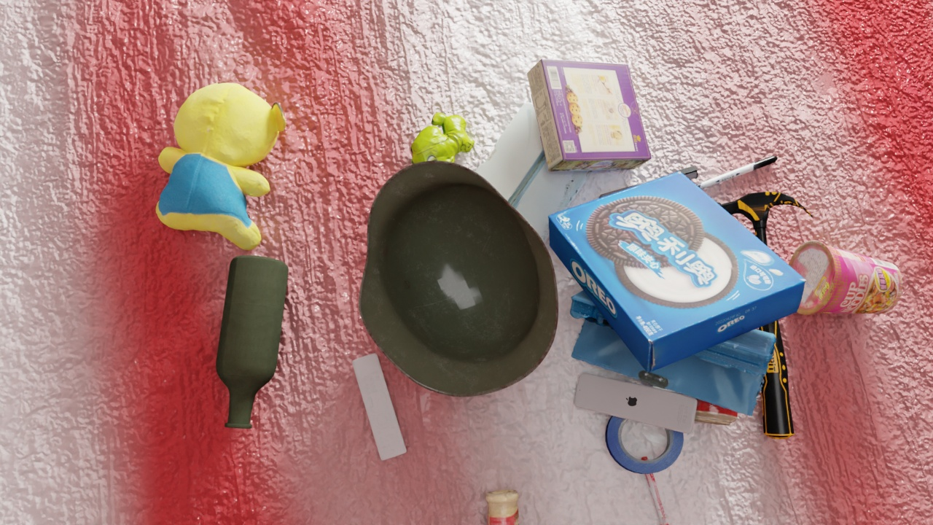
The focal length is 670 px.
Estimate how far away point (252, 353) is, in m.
0.788
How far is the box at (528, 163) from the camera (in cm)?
90.3
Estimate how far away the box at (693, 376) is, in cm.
81.1
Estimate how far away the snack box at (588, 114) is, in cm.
89.7
